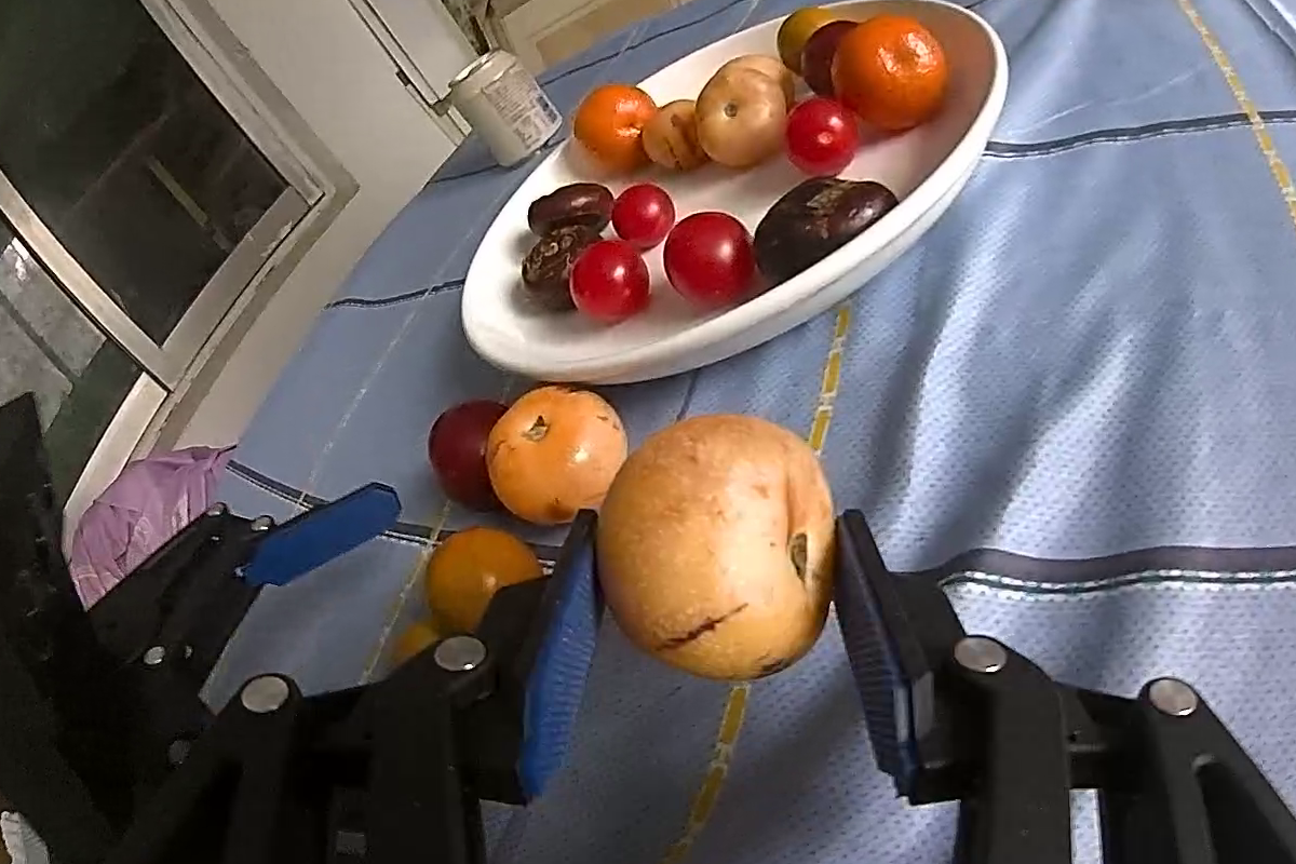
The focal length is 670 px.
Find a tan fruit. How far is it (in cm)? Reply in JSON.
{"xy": [717, 518], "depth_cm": 9.9}
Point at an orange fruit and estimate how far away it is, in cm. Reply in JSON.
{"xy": [891, 69], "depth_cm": 22.5}
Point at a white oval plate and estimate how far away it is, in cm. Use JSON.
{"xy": [508, 313], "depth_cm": 28.0}
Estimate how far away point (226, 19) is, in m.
0.993
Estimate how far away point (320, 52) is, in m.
1.186
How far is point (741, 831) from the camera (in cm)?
12.0
